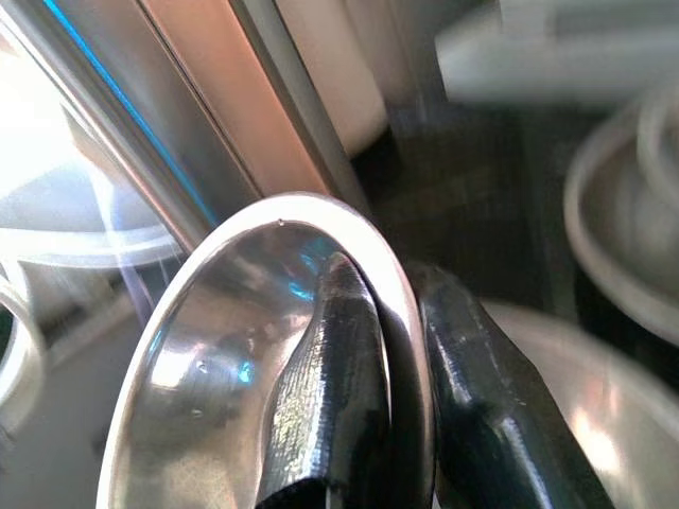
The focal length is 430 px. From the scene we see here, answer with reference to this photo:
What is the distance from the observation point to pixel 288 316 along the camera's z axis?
5.61 inches

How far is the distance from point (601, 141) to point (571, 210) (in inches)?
1.51

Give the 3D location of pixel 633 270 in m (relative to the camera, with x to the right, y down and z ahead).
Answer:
(0.121, 0.009, 0.174)

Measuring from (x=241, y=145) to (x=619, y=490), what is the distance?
0.679 feet

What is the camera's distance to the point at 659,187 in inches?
6.30

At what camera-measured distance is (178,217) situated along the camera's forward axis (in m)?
0.232

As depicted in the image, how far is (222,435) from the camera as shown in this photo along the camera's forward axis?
0.143 metres

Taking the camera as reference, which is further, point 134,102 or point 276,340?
point 134,102

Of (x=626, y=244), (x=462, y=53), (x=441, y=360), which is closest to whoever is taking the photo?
(x=441, y=360)

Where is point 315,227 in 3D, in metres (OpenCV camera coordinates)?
(-0.006, -0.005, 0.102)

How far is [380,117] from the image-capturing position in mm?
389

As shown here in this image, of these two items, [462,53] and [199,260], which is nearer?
[199,260]

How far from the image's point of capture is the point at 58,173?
1.222 feet

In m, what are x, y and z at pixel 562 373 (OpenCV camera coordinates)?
(0.081, 0.046, 0.155)

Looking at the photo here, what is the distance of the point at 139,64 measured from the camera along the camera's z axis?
0.623 ft

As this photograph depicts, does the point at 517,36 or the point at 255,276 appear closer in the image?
the point at 255,276

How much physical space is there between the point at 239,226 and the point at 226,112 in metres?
0.101

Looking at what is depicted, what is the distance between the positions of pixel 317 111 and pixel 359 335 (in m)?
0.194

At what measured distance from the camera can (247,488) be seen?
13.7cm

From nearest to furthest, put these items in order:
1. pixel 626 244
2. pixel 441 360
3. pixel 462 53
pixel 441 360, pixel 626 244, pixel 462 53

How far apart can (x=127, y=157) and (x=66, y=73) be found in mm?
43

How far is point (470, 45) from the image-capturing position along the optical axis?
1.457 ft

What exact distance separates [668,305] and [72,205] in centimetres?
43.5
